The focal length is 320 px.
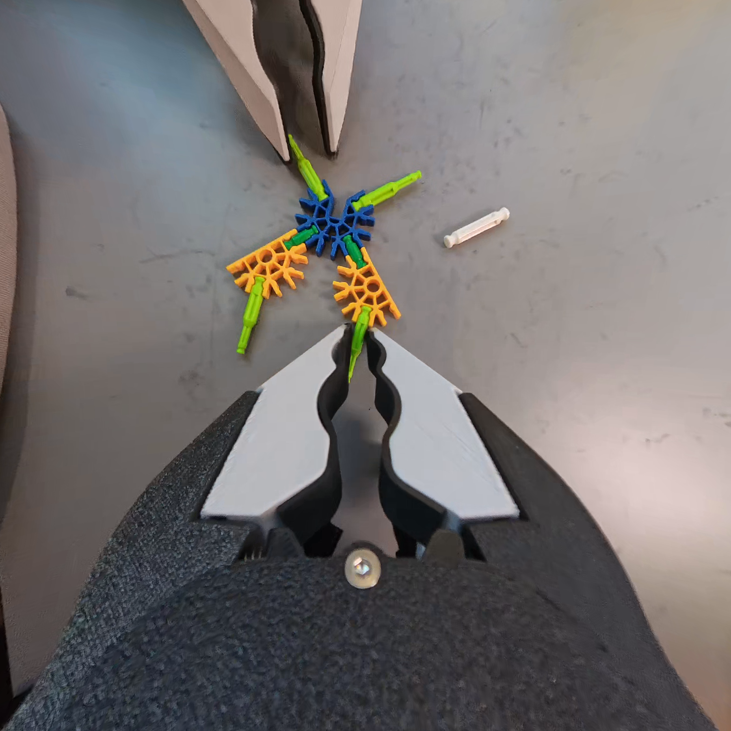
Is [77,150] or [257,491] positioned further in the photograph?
[77,150]

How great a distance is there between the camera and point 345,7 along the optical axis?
0.121 metres

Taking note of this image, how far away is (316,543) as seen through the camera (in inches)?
5.79

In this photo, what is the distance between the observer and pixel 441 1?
0.166 meters

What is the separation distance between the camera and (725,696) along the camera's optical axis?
148mm

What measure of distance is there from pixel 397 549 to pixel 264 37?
0.865 feet

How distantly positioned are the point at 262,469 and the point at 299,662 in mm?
37

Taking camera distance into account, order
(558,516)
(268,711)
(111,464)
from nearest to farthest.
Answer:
1. (268,711)
2. (558,516)
3. (111,464)

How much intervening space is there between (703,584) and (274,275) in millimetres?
249

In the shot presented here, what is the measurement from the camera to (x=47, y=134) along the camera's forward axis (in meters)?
0.156

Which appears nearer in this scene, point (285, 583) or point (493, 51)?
point (285, 583)

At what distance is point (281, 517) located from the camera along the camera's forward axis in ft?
0.210

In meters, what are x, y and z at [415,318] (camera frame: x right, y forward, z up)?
(0.024, 0.156, 0.022)

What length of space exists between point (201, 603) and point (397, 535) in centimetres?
11.7

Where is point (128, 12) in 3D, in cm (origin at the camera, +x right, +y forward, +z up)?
(-12.1, 16.1, 18.0)

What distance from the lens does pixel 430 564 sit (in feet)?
0.172

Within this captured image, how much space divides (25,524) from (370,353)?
177 millimetres

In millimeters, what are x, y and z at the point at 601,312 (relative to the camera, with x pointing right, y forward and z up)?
(117, 158, 26)

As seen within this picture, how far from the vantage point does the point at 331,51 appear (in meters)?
0.127

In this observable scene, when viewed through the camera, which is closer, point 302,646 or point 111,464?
point 302,646

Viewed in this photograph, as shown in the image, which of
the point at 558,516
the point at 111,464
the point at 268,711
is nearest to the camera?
the point at 268,711

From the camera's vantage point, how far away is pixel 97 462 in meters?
0.147

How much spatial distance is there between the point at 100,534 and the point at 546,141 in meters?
0.288
